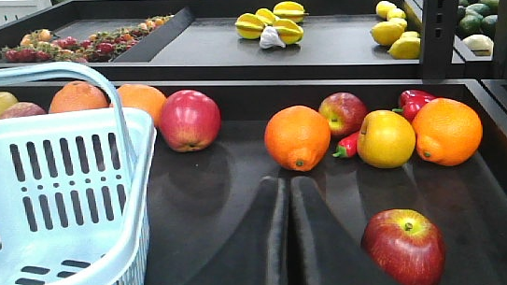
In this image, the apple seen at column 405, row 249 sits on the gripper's right.
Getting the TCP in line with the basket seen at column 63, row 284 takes 0.135 meters to the left and 0.130 meters down.
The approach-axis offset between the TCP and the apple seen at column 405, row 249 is 0.235 meters.
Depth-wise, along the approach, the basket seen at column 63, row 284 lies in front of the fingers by 0.115 meters.
